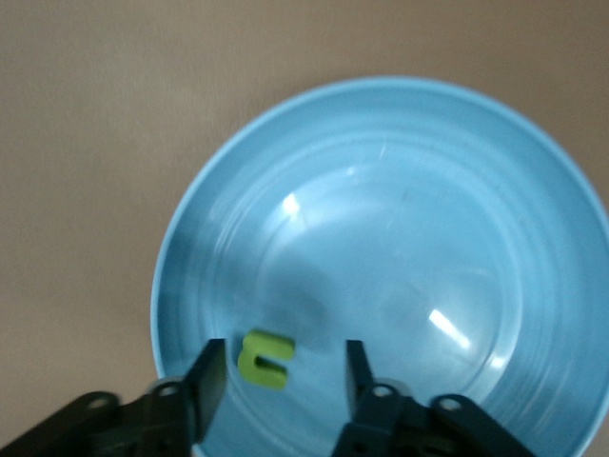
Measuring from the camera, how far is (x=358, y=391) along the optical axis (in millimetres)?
120

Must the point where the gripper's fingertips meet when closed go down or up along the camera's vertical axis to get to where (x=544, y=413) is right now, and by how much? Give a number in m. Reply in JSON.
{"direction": "down", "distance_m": 0.020}

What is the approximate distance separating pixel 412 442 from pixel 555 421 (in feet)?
0.34

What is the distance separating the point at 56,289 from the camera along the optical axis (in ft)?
0.59

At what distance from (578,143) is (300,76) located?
13.9cm

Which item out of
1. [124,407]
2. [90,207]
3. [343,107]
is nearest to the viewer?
[124,407]

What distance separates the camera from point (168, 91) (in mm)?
176

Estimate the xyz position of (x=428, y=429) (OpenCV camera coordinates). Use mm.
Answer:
(34, 56, 104)

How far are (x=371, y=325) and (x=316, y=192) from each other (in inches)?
2.71

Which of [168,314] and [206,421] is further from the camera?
[168,314]

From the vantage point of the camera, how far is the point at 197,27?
0.17 m

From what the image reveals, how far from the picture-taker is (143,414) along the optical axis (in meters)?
0.11

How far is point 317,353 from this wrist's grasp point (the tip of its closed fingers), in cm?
2.1

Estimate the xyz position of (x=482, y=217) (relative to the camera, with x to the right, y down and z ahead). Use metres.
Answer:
(0.083, -0.007, 0.173)

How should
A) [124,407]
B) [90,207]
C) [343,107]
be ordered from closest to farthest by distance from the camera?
[124,407] < [343,107] < [90,207]

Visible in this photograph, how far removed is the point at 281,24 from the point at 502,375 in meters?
0.20

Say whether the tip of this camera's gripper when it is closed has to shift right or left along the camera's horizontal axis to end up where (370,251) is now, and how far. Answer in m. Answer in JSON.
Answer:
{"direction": "right", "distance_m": 0.040}

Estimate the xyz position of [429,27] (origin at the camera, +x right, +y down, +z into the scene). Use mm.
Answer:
(59, -99, 176)

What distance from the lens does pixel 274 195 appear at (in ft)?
0.56

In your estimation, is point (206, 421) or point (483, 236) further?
point (483, 236)

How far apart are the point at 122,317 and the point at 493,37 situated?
22.6 cm

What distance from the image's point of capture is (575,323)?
6.50 inches

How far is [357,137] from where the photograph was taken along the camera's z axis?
6.56 inches

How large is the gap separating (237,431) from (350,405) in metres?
0.07

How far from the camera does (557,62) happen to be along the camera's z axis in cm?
17.7

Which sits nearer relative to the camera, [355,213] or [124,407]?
[124,407]

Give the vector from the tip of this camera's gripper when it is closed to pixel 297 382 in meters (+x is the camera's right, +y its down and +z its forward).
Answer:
(0.005, 0.010, 0.013)
